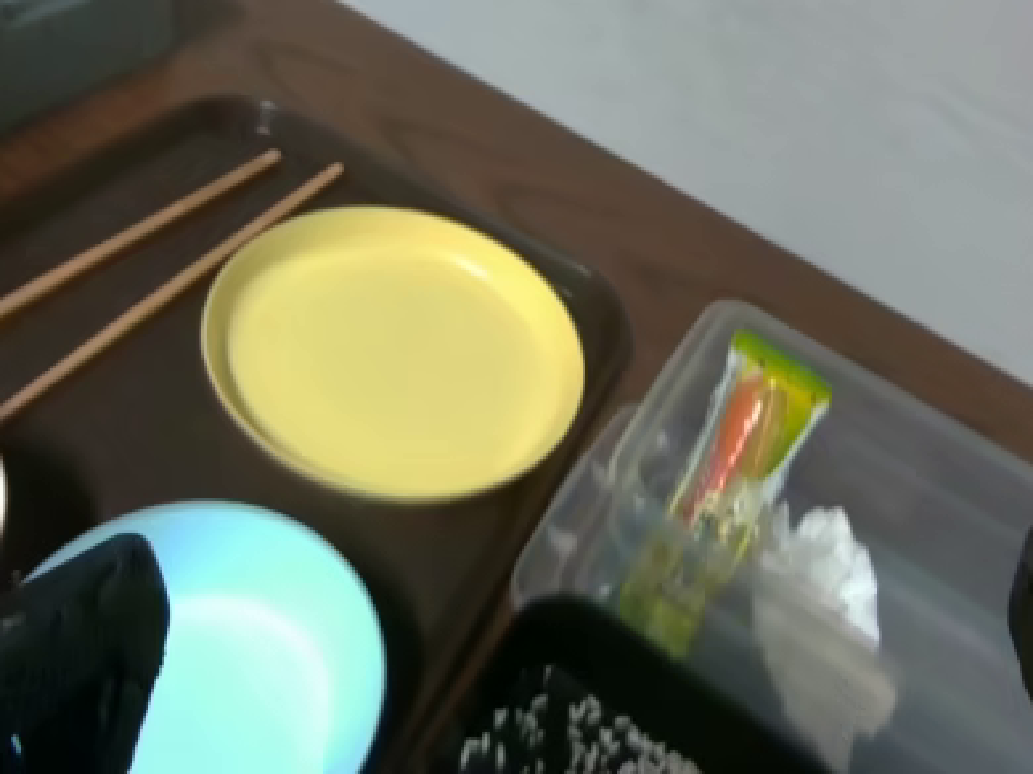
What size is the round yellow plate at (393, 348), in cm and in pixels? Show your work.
Real size ≈ 18.1 cm
Edge pixels: (205, 353), (581, 353)
Size in pixels = 581 - 205 = 376 px
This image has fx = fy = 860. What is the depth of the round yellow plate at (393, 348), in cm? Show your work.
Distance = focal length * real size / size in pixels = 860 * 18.1 / 376 = 41.4 cm
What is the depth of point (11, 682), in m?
0.071
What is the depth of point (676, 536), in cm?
34.1
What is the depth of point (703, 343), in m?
0.358
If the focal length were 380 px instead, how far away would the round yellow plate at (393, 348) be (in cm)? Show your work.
Distance = focal length * real size / size in pixels = 380 * 18.1 / 376 = 18.3 cm
